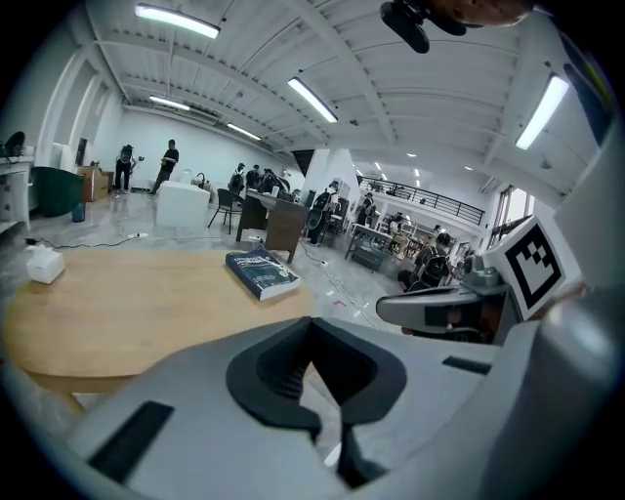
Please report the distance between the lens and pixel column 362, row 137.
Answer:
304.4 cm
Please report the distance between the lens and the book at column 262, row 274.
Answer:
48.6 cm
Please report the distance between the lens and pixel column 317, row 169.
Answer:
427.2 cm
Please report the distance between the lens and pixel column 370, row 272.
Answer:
275.0 cm
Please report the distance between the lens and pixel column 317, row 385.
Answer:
58.9 cm
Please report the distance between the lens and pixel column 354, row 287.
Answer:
187.4 cm
